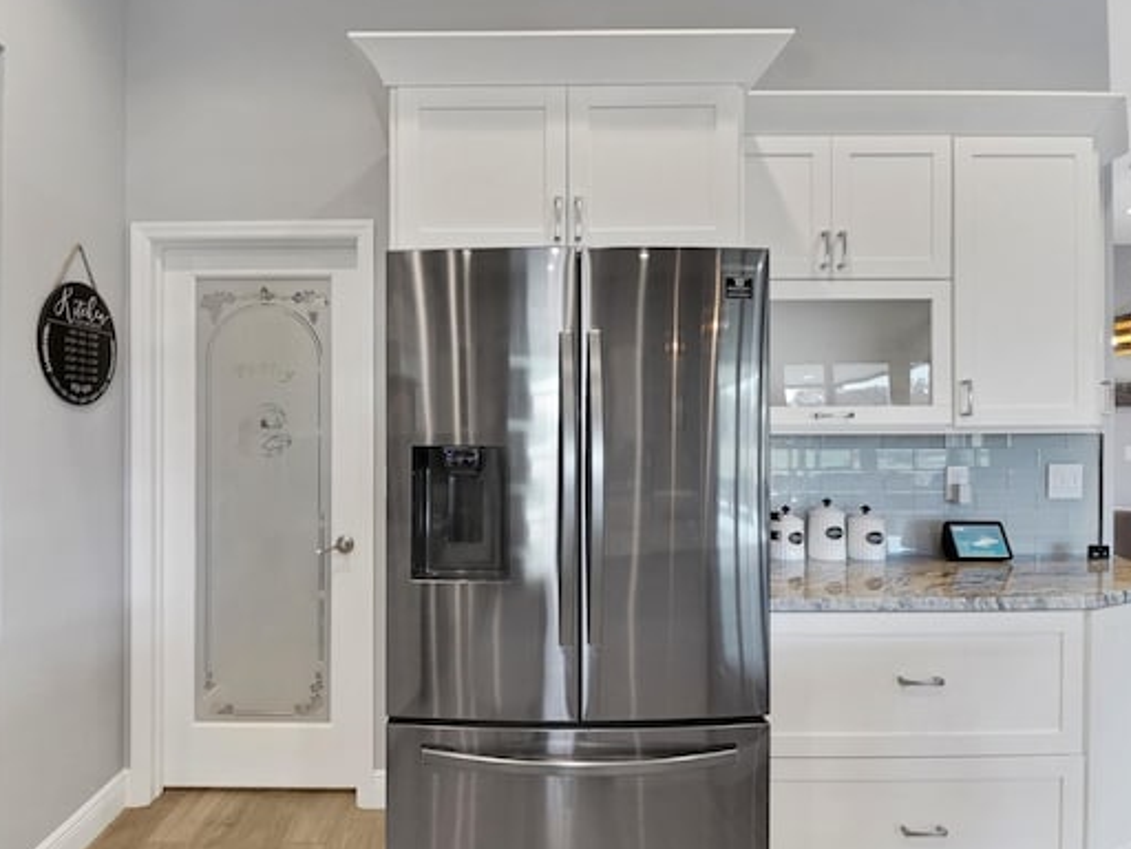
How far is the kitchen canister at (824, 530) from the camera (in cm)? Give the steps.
Edge pixels: (826, 498), (826, 563)
True size ≈ 22.4 cm
Size in pixels = 563 - 498 = 65 px
Focal length ≈ 720 px
Distance from the camera = focal length · true size / size in pixels = 720 · 22.4 / 65 = 248.1 cm
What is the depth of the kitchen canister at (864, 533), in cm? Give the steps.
Edge pixels: (867, 504), (867, 562)
True size ≈ 20.0 cm
Size in pixels = 562 - 504 = 58 px
Distance from the camera = focal length · true size / size in pixels = 720 · 20.0 / 58 = 248.3 cm
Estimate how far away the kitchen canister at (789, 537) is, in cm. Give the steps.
Edge pixels: (786, 505), (787, 562)
True size ≈ 19.3 cm
Size in pixels = √((787 - 786)² + (562 - 505)²) = 57 px
Distance from the camera = focal length · true size / size in pixels = 720 · 19.3 / 57 = 243.8 cm
